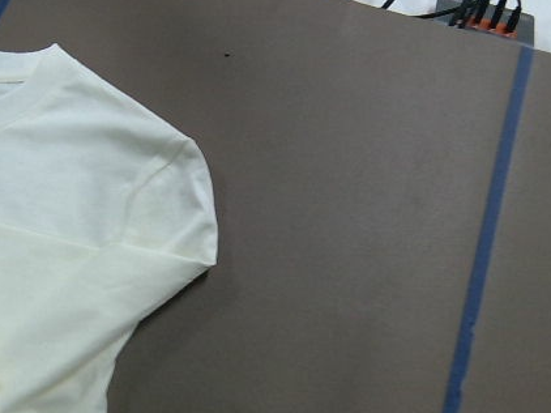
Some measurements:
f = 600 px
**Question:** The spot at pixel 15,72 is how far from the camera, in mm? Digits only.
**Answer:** 444

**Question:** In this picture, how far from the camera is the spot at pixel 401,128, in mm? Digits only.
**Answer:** 451

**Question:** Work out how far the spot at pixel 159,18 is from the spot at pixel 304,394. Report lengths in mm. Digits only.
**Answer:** 301

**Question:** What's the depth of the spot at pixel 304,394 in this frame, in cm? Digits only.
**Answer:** 37.8

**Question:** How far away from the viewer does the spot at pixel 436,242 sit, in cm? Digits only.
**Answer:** 42.1

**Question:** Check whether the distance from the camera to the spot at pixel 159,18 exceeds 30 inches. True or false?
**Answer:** false

